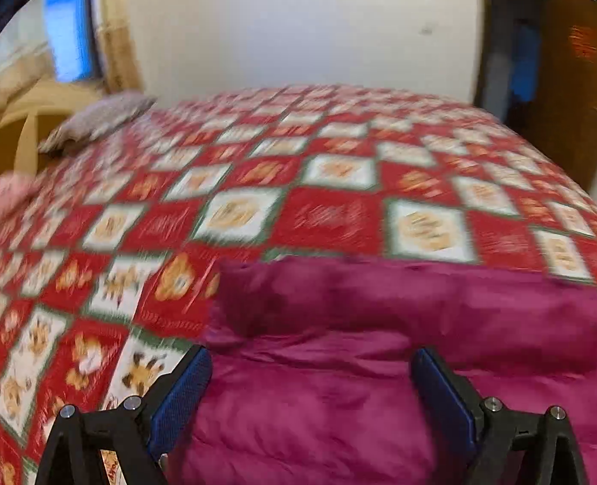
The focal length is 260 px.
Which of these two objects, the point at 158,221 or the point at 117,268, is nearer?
the point at 117,268

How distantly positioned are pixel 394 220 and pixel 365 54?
1.74 m

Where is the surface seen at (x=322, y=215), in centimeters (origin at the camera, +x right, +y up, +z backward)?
(2.0, 2.4, -22.7)

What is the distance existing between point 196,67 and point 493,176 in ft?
6.32

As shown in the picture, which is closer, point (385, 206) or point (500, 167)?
point (385, 206)

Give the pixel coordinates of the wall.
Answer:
(308, 33)

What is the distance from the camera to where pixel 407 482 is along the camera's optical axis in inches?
2.58

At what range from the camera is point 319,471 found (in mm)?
76

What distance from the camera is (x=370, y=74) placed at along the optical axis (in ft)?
4.85

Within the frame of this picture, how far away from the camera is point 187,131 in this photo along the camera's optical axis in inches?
20.14

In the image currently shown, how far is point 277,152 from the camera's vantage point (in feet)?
1.14

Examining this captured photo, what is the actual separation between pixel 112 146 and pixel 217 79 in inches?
51.11

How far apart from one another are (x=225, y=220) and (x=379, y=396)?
0.19 metres

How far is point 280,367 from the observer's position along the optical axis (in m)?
0.12

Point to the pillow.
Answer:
[94, 118]

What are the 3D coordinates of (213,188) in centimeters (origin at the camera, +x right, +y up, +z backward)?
(-9.8, 6.4, -28.9)

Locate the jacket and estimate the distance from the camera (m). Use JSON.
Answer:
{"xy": [352, 407], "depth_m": 0.095}

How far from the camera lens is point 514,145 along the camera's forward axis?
44.8cm

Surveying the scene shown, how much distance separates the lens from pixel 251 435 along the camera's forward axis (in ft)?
0.29

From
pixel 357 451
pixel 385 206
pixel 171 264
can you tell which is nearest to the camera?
pixel 357 451
